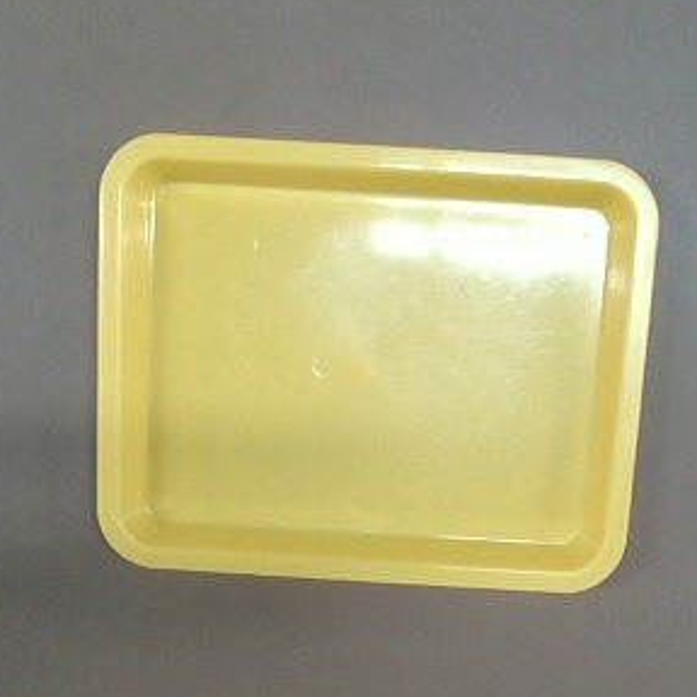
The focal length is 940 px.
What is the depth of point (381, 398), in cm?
60.0
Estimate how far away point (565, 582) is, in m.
0.591
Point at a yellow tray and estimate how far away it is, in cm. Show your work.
Location: (376, 352)
Edges: (99, 348), (643, 379)
Size in the image = sqrt((643 - 99)^2 + (379 - 348)^2) = 545 px
Actual size ≈ 33.2 cm
Depth = focal length * actual size / size in the image = 940 * 33.2 / 545 = 57.3 cm
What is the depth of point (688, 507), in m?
0.606
